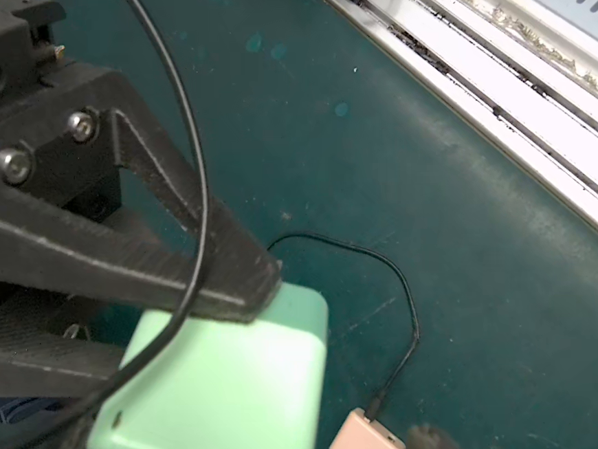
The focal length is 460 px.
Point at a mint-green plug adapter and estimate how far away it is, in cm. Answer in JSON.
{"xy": [209, 423], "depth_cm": 8.6}
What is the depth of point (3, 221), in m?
0.09
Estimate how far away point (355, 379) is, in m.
0.34
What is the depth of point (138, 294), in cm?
10.0
